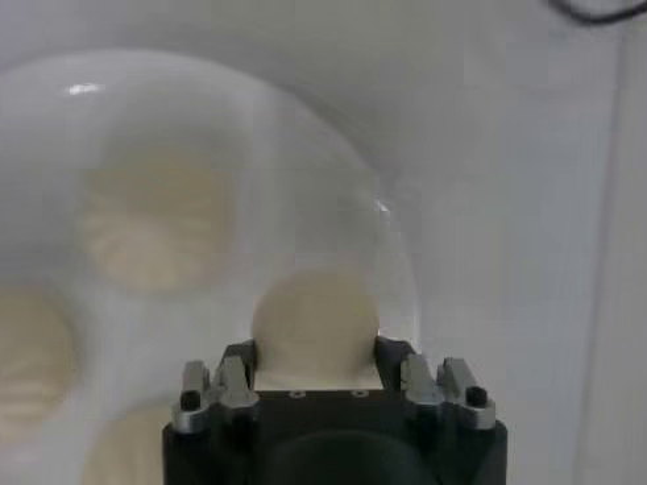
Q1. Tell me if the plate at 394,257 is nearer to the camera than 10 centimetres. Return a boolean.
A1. false

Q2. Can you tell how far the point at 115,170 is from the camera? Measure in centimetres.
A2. Roughly 23.2 centimetres from the viewpoint.

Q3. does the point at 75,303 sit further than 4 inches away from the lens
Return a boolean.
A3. true

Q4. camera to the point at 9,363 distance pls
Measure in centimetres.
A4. It's about 21.5 centimetres away.

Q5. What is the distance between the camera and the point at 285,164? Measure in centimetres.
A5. The depth is 26.4 centimetres.

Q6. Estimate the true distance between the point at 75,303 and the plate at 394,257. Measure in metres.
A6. My estimate is 0.195 metres.

